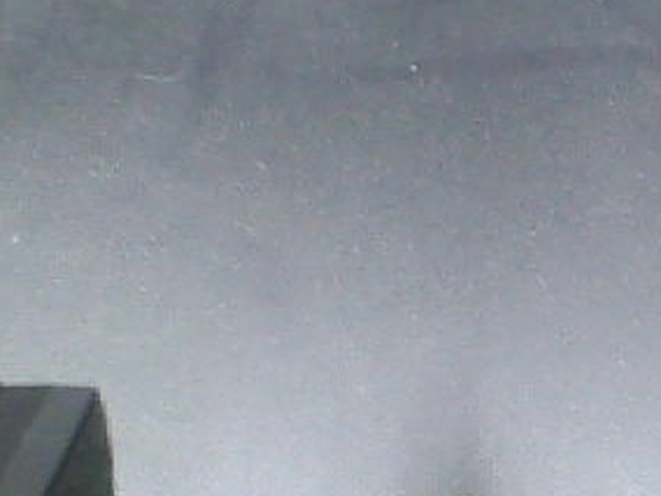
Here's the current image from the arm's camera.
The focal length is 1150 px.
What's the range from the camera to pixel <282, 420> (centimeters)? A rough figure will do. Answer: Depth: 26 cm.
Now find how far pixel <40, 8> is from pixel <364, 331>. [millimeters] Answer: Roughly 122 mm.
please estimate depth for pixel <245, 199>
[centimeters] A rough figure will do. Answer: About 28 cm.
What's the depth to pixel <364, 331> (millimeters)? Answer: 267 mm, roughly.
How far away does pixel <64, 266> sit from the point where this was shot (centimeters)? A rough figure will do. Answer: Depth: 28 cm.
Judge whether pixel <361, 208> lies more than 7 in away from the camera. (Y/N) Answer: Y
